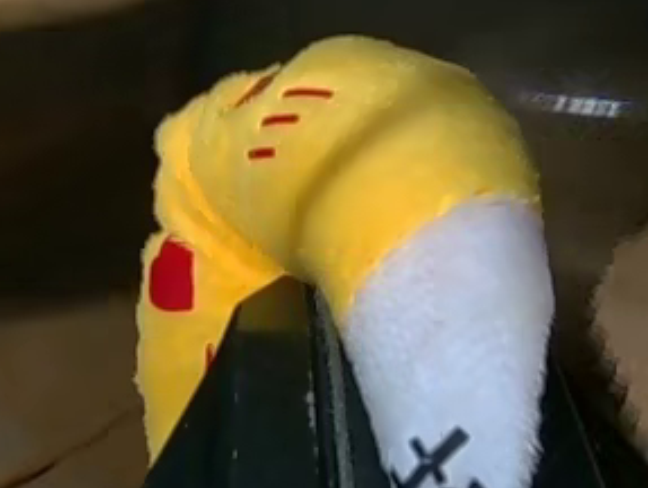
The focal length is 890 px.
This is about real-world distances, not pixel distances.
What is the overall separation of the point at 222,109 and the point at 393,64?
2.4cm

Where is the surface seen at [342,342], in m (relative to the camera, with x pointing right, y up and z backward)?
(0.001, -0.008, -0.073)

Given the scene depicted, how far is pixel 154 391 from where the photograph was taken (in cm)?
10.9

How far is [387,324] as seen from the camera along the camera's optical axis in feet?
0.215

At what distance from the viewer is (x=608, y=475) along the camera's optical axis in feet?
0.223

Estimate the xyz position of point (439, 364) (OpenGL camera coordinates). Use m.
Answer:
(0.008, -0.008, -0.063)

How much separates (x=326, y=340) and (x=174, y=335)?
0.111 feet

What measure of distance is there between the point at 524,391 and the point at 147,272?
0.204ft

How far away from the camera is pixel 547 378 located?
72 mm

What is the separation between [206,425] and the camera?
0.237 feet

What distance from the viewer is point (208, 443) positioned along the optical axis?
70 mm

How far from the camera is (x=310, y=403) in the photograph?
6.8 centimetres

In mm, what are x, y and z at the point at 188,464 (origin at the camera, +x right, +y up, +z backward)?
(-10, -17, -69)

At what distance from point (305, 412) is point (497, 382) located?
0.014m

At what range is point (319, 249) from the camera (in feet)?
0.258

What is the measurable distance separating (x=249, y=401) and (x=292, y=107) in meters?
0.035

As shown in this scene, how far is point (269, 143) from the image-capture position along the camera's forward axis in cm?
9.1
